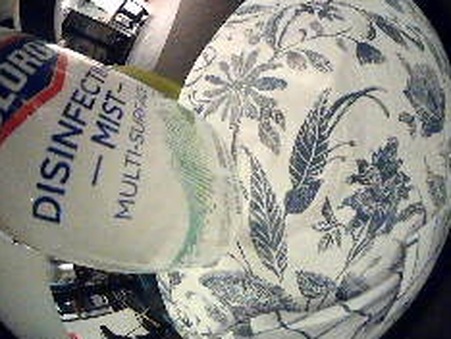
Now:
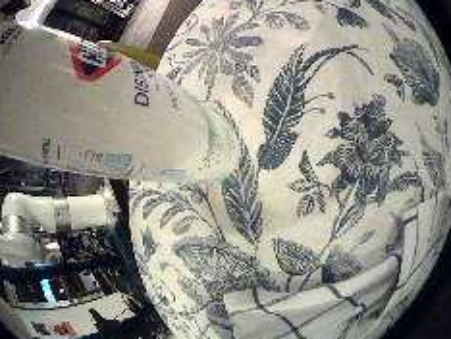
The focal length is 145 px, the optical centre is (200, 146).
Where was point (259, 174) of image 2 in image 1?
[285, 217]
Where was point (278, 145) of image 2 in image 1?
[303, 192]
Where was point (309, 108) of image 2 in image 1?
[332, 157]
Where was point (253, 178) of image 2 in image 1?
[280, 221]
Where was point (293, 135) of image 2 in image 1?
[317, 183]
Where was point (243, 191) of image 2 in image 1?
[271, 232]
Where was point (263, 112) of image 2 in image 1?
[290, 160]
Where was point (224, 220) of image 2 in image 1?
[252, 257]
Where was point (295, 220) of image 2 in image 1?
[316, 255]
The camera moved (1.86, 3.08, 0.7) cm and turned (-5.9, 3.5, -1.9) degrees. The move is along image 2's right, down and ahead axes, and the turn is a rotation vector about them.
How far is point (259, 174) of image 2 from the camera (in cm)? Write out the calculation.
Match in image 1: (285, 217)
Lens distortion: too large to triangulate
Depth by eye ≈ 11.0 cm
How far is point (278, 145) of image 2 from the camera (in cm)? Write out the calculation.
Match in image 1: (303, 192)
Lens distortion: too large to triangulate
Depth by eye ≈ 10.4 cm
